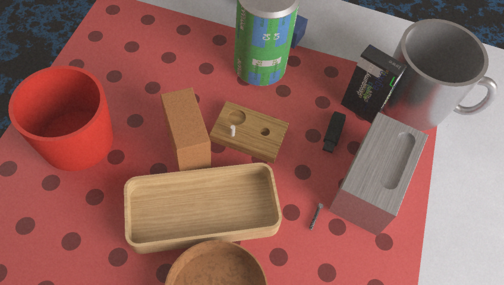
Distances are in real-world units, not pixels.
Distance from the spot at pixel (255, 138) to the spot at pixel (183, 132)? 94 mm
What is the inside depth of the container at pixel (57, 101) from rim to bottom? 70 mm
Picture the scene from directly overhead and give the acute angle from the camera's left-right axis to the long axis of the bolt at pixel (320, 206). 66 deg
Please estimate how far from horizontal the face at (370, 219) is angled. 90 deg
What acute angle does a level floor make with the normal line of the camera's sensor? 60 deg
